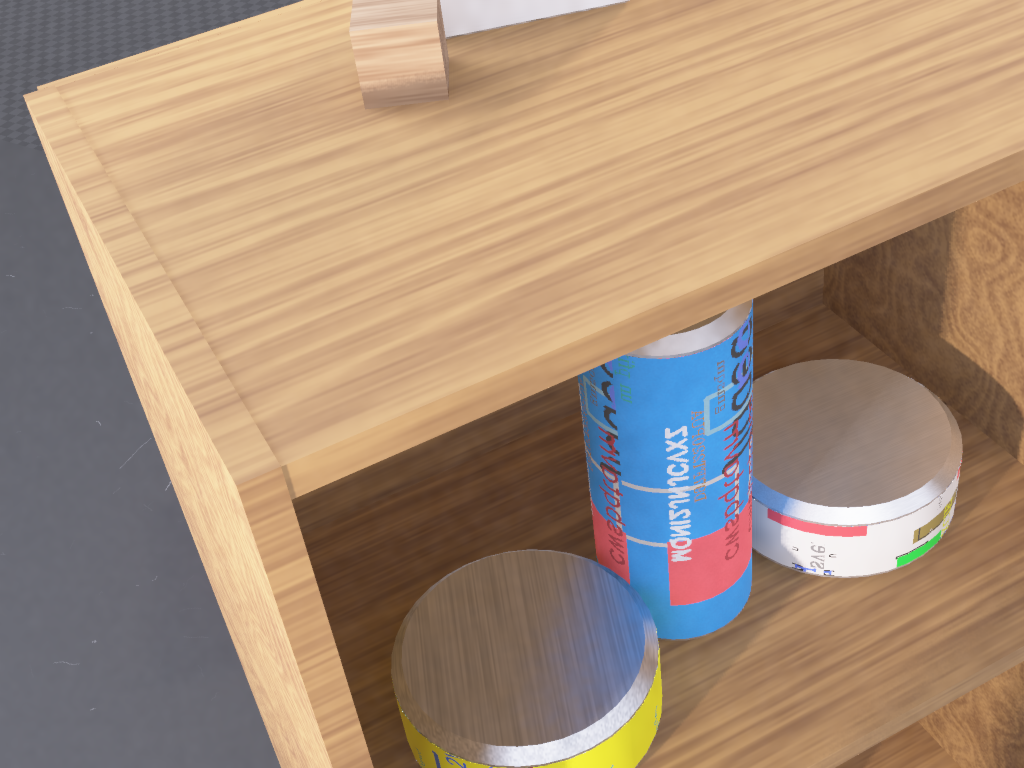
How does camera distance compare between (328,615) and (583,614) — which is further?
(328,615)

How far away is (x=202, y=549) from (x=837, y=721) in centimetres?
21.9

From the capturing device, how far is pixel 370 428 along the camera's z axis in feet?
0.87

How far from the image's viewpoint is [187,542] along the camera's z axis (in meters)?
0.83

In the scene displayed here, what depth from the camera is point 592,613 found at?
17.31 inches

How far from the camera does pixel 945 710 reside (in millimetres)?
642

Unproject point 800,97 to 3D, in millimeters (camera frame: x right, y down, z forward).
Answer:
(71, -71, 340)

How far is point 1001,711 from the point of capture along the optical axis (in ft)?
1.96

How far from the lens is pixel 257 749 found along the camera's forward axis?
712 mm

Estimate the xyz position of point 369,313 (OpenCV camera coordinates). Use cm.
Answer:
(-3.0, -1.5, 29.3)

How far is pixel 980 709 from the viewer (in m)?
0.61

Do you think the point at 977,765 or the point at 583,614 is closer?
the point at 583,614

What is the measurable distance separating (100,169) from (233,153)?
1.34 inches

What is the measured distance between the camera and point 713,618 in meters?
0.46

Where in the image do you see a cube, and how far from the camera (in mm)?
(400,51), 349 mm

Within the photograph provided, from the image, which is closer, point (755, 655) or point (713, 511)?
point (713, 511)

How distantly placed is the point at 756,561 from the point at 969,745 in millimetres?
213

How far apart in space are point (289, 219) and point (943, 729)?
0.46m
